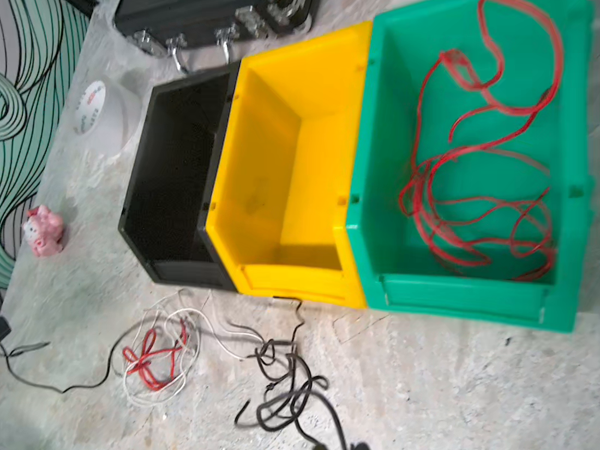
Q1. Held up at the same distance, which would hide a larger area of the wall behind it, the pink toy or the yellow bin at (277, 234)?
A1. The yellow bin

Q2. Is the strip of image to the left of the pink toy narrower than the strip to its right?
A2. Yes

Q3. If an object at the centre and the pink toy were listed from left to right, would the pink toy be listed before or after the centre object?
A3. Before

Q4. Hit the black plastic bin at (190, 104) sideways toward the farthest side edge of the frame. Which way is that, right or left?
A4. Right

Q5. If the hand sits mid-frame, which side of it, right or left, has more room to spare because of the black plastic bin at (190, 104)?
A5. Right

